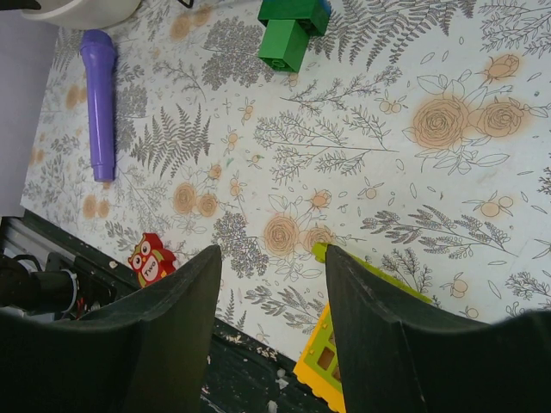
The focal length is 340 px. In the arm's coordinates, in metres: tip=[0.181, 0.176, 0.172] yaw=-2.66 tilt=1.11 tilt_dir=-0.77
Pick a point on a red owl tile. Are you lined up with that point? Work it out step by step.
Red owl tile: pixel (149, 258)
Where the gripper would land if lowered straight down: (379, 256)
Offset right in the picture ≈ -0.272 m
Offset up in the picture ≈ -0.001 m
Picture right, in the arm's axes = (cos(yaw), sin(yaw)) = (cos(-2.66), sin(-2.66)) = (-0.886, -0.463)
Picture up, in the arm's axes = (-sin(yaw), cos(yaw)) = (0.463, -0.886)
Move = offset right × picture right + offset up × picture up = -0.272 × (-0.886, -0.463) + (-0.001) × (0.463, -0.886) = (0.241, 0.127) m
New position = tip + move = (0.181, 0.176) + (0.241, 0.127) = (0.422, 0.303) m
Length of the move = √(0.241² + 0.127²) = 0.272 m
Lined up (within 0.02 m)? 0.272 ≥ 0.02, so no
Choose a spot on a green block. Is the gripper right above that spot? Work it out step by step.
Green block: pixel (293, 30)
Where the gripper would land if lowered straight down: (379, 256)
Offset right in the picture ≈ -0.060 m
Offset up in the picture ≈ 0.211 m
Picture right, in the arm's axes = (cos(yaw), sin(yaw)) = (cos(-2.66), sin(-2.66)) = (-0.886, -0.463)
Picture up, in the arm's axes = (-sin(yaw), cos(yaw)) = (0.463, -0.886)
Move = offset right × picture right + offset up × picture up = -0.060 × (-0.886, -0.463) + 0.211 × (0.463, -0.886) = (0.151, -0.159) m
New position = tip + move = (0.181, 0.176) + (0.151, -0.159) = (0.332, 0.017) m
Length of the move = √(0.151² + (-0.159)²) = 0.219 m
Lined up (within 0.02 m)? 0.219 ≥ 0.02, so no
